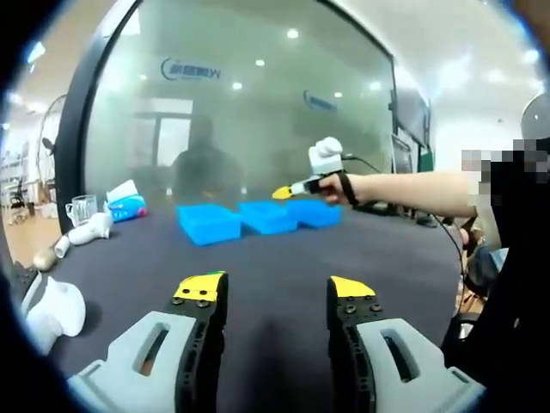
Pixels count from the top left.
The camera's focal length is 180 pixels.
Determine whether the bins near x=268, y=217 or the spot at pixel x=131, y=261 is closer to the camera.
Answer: the spot at pixel x=131, y=261
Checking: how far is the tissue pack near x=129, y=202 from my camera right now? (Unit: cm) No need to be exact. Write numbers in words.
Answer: forty-one centimetres
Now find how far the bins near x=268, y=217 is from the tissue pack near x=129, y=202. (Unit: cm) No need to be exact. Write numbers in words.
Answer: forty-three centimetres
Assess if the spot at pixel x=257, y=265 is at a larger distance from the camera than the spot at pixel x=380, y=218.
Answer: no
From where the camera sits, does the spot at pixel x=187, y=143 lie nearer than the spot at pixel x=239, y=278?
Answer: no
